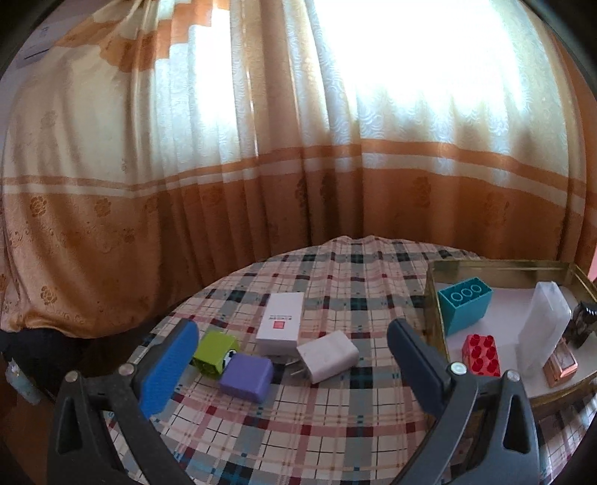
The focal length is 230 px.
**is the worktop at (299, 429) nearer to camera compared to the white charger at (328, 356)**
Yes.

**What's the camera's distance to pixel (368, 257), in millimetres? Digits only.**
359

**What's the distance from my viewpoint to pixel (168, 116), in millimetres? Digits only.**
794

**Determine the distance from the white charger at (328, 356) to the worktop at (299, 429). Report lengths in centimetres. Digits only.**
6.9

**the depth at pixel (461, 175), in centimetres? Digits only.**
35.9

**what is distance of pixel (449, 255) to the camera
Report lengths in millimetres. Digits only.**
323

